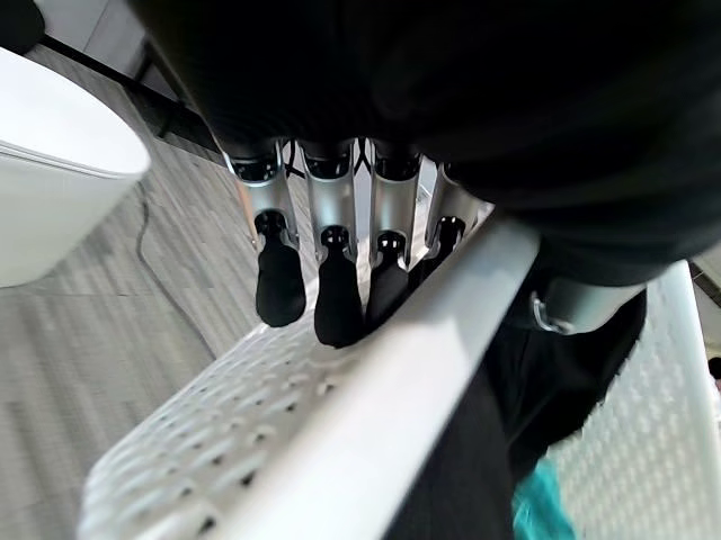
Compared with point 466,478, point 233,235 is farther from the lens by 149.9 cm.
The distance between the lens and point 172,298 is 111.1 cm.
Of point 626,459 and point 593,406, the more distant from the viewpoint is point 626,459.
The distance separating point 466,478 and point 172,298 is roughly 120.0 cm.
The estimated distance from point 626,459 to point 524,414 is 14.3 cm.
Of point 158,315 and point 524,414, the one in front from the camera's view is point 524,414.
